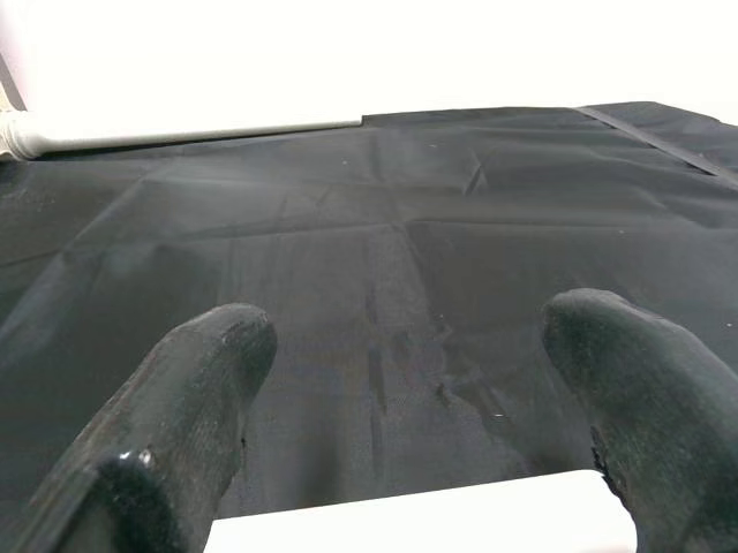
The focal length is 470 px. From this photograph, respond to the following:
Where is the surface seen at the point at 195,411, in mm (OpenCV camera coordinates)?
(-25, 20, 67)

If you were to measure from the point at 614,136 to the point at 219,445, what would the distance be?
0.584m

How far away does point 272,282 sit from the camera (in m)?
0.290

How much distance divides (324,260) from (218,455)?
0.775ft

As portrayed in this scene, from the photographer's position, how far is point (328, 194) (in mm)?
401

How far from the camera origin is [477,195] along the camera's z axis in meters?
0.385

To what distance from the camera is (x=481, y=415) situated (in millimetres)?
189

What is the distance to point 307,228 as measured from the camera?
13.67 inches

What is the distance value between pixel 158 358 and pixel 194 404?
0.40 inches

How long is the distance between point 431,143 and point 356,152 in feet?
0.288

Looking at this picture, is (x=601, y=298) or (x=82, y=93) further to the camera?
(x=82, y=93)

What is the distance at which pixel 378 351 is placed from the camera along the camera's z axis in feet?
0.752

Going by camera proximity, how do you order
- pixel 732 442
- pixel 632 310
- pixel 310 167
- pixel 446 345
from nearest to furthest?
pixel 732 442
pixel 632 310
pixel 446 345
pixel 310 167

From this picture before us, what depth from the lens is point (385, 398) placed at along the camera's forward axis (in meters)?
0.201

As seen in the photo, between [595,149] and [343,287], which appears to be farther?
[595,149]

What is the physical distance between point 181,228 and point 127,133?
25.1 cm

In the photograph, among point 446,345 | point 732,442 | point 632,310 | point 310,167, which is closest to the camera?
point 732,442

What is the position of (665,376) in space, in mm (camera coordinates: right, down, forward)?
(43, 15, 67)

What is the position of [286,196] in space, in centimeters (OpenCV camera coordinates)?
(-7.3, -6.5, 40.2)

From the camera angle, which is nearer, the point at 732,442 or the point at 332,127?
the point at 732,442

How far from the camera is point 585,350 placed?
3.38 inches

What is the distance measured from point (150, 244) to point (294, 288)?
0.418 ft

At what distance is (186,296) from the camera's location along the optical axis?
278 mm
